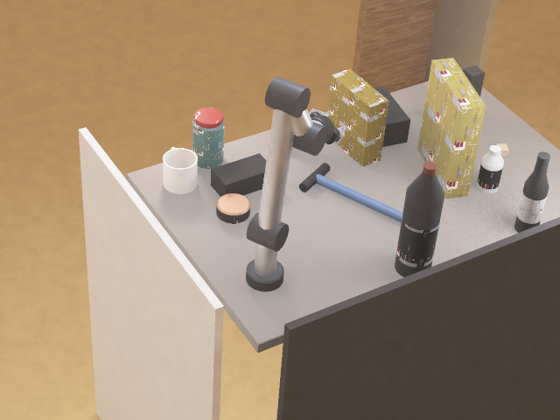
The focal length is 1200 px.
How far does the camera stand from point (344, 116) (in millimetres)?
3184

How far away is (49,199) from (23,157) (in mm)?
272

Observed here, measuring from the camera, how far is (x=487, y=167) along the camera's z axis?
308.6cm

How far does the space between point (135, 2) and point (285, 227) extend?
3.02 metres

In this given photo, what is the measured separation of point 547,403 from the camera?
3.31 meters

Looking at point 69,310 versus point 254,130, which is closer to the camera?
point 69,310

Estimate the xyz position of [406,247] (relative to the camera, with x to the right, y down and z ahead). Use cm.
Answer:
(29.6, 8.7, 281.6)

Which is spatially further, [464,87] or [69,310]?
[69,310]

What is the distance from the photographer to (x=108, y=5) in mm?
5457

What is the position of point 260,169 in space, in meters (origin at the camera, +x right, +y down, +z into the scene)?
(-0.050, -0.104, 3.071)

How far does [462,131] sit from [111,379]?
1.21m

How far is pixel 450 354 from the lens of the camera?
2.88m

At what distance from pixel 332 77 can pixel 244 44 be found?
85.04 inches

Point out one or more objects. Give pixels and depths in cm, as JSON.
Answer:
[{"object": "box", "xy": [451, 126], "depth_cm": 301.6}]

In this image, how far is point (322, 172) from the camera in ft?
10.27

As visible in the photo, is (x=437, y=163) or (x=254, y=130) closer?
(x=437, y=163)

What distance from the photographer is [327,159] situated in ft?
10.53

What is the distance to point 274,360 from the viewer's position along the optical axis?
3.85 metres
